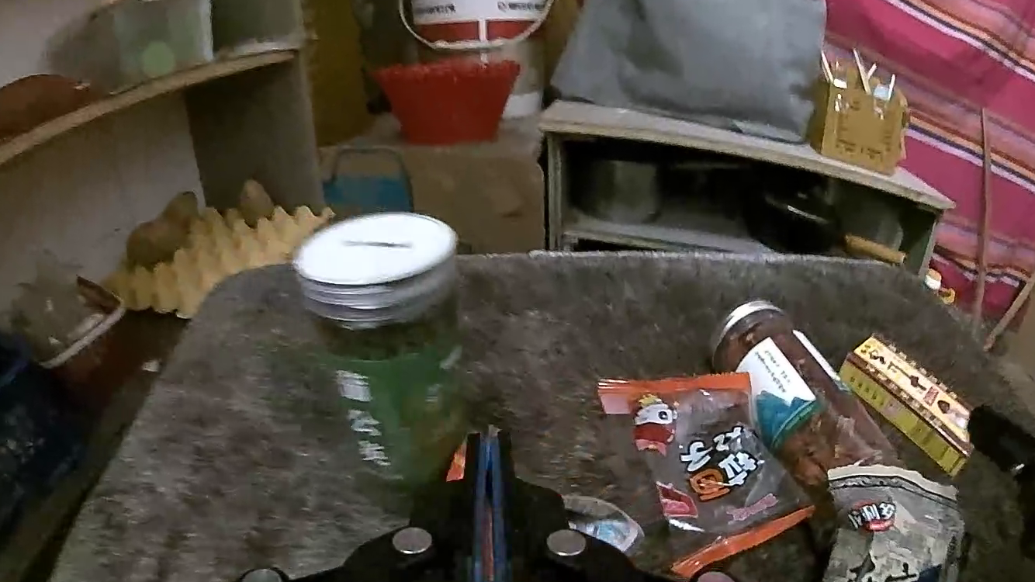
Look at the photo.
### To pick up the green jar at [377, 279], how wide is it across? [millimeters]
51

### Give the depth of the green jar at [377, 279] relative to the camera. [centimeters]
15.0

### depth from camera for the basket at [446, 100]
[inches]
26.0

